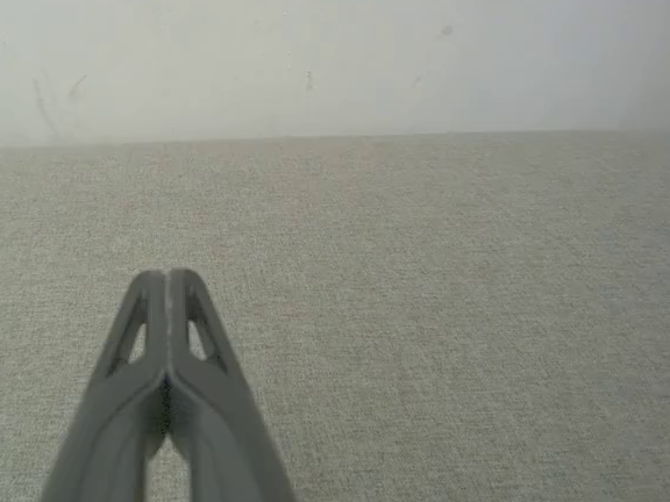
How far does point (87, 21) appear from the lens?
0.48 meters

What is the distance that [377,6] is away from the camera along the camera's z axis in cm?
53.8

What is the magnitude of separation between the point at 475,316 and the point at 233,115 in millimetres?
371

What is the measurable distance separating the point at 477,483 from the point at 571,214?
199 mm

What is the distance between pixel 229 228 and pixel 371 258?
75 millimetres

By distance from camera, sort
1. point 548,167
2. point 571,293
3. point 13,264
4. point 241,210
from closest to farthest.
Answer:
point 13,264 → point 571,293 → point 241,210 → point 548,167

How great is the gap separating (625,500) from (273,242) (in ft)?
0.56

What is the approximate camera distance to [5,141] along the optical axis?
1.718 ft

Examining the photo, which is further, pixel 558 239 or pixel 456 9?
pixel 456 9

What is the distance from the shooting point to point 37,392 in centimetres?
20.9

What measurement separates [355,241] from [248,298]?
0.07m

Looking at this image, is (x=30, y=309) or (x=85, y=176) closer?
(x=30, y=309)

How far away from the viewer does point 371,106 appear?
60.2 centimetres

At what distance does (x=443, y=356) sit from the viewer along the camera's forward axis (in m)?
0.26

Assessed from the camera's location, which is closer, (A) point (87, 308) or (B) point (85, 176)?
(A) point (87, 308)

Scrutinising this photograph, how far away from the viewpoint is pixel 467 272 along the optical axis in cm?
30.3

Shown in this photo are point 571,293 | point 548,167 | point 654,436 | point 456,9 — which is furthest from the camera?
point 456,9

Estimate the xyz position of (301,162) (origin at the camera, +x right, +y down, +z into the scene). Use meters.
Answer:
(-0.023, -0.060, 0.397)

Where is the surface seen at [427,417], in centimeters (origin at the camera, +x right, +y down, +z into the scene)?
(3.2, 6.1, 23.0)

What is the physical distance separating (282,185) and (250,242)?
72 mm

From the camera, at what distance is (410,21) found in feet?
1.82

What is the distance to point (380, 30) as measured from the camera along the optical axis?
0.55 metres

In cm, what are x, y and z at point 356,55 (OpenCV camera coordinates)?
(2.0, -18.7, 56.3)
